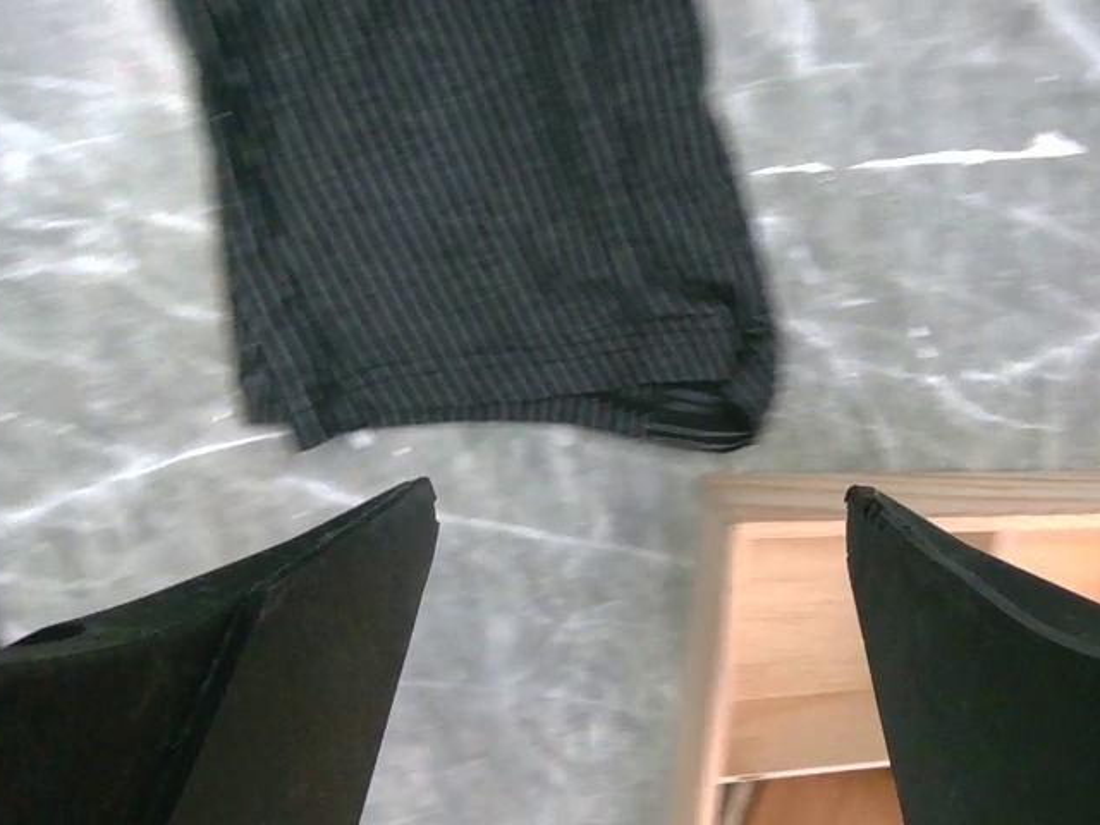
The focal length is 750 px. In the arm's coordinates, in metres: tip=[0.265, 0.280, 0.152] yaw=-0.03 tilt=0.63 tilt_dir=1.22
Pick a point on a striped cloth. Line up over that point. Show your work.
Striped cloth: pixel (495, 270)
Where the gripper would land: (568, 364)
Error right in the picture ≈ -0.024 m
Error up in the picture ≈ 0.034 m
Picture right, in the arm's axes = (cos(yaw), sin(yaw)) = (cos(-0.03), sin(-0.03)) = (1.000, -0.030)
Picture up, in the arm's axes = (-sin(yaw), cos(yaw)) = (0.030, 1.000)
Move = error right × picture right + error up × picture up = -0.024 × (1.000, -0.030) + 0.034 × (0.030, 1.000) = (-0.023, 0.035) m
Target = tip + move = (0.265, 0.280) + (-0.023, 0.035) = (0.242, 0.315) m
Distance to move = √((-0.023)² + 0.035²) = 0.042 m
Lined up before the move (within 0.02 m)? 0.042 ≥ 0.02, so no
